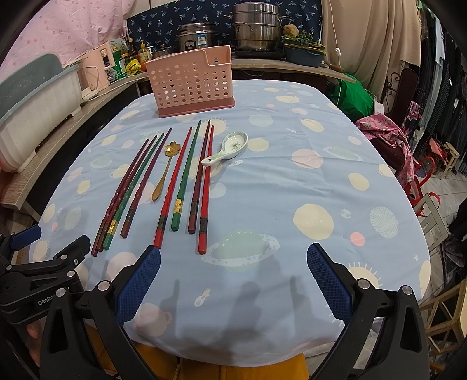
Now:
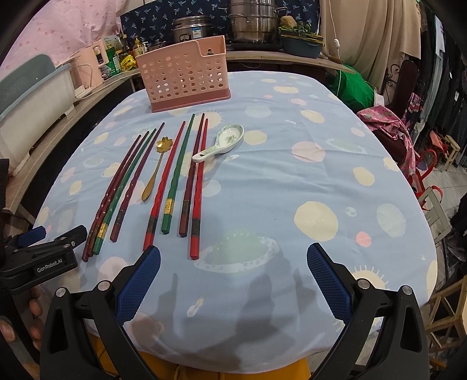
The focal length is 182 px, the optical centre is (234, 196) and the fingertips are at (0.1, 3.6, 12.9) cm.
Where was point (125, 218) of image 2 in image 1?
[135, 216]
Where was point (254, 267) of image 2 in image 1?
[256, 262]
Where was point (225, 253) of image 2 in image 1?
[230, 248]
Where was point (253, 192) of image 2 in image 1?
[256, 195]
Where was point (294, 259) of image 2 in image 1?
[293, 255]
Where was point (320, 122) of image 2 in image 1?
[320, 131]
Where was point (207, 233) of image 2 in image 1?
[213, 231]
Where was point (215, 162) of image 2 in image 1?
[221, 167]
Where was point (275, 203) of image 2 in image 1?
[276, 205]
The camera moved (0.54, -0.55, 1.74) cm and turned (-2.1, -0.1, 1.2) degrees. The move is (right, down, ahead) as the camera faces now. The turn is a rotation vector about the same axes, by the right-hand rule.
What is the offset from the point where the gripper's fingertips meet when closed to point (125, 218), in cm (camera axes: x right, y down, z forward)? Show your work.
Same point in image 1: (135, 216)
Lens distortion: too large to triangulate
Depth: about 18.5 cm
Right of the camera: about -12.9 cm
Down from the camera: about 2.6 cm
From the fingertips = (right, down, depth) - fingertips = (-12.9, 2.6, 18.5) - (0.1, 3.6, 12.9) = (-13.0, -1.0, 5.6) cm
Between the fingers? no
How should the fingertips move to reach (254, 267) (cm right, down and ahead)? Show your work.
Same point in image 1: (256, 262)
Lens distortion: small
Without the rotation = (256, 262) rotated by (2.1, 0.1, -1.2) degrees = (257, 254)
Disparity in y = 254 - 267 = -13 px
Pixels from centre = 254 - 196 = 58 px
Depth = (focal length * move down - pixels from centre * move ahead) / disparity = (182 * (-0.55) - 58 * 1.74) / (-13) = (-100.1 - 100.92) / (-13) = -201.02 / (-13) = 15.5 cm
Right of the camera: about 1.8 cm
Down from the camera: about 6.5 cm
From the fingertips = (right, down, depth) - fingertips = (1.8, 6.5, 15.5) - (0.1, 3.6, 12.9) = (1.7, 2.9, 2.6) cm
Between the fingers? no
